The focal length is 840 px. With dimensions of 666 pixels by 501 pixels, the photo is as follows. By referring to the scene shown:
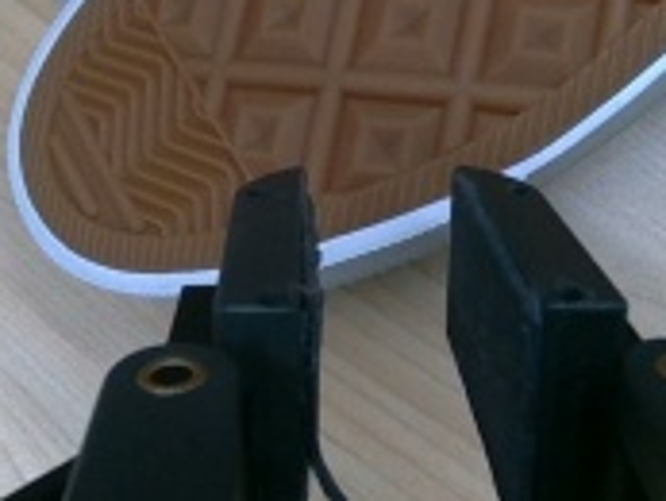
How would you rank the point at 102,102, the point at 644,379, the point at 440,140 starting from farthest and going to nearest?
the point at 102,102
the point at 440,140
the point at 644,379

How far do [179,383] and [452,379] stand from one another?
5.34 inches

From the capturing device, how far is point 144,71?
0.167 meters

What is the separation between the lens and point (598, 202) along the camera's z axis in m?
0.208

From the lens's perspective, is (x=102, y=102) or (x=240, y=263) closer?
(x=240, y=263)

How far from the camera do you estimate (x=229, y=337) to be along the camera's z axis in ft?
0.252

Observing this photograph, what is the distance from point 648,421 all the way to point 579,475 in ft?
0.047

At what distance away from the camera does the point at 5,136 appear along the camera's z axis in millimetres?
205

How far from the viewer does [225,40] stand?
162 millimetres

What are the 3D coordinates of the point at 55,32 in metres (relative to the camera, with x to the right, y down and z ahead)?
(-0.060, -0.047, 0.177)

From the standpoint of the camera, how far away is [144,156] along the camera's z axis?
0.165 metres

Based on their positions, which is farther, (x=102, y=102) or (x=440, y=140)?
(x=102, y=102)

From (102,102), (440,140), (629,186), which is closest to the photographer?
(440,140)

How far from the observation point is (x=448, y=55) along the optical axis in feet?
0.493

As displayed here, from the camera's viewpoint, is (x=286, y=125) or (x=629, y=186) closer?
(x=286, y=125)

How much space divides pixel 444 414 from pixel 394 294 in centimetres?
3.0

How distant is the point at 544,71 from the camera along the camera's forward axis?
146 millimetres

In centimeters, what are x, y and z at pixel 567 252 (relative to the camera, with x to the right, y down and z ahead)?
(2.3, 0.0, 8.4)

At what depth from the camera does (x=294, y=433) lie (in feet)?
0.257

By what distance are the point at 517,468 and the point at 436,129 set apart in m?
0.080

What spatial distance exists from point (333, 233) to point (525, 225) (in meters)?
0.064

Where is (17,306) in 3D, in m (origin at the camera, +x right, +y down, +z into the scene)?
(-0.076, 0.013, 0.200)

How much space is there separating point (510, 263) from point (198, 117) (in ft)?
0.310
